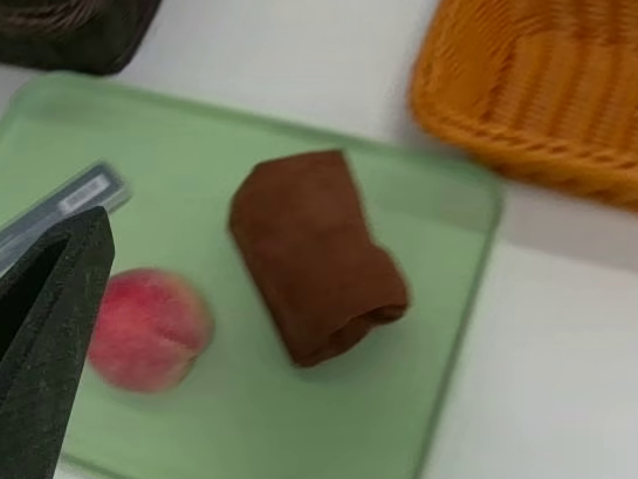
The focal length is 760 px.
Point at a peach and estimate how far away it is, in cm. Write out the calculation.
Pixel: (149, 328)
Opposite edges: (137, 392), (168, 272)
Apparent size = sqrt((168 - 137)**2 + (392 - 272)**2) = 124 px
Real size ~ 7.0 cm
Depth = focal length * real size / apparent size = 760 * 7.0 / 124 = 42.9 cm
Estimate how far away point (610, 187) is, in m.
0.45
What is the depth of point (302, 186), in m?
0.45
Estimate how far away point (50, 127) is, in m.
0.57
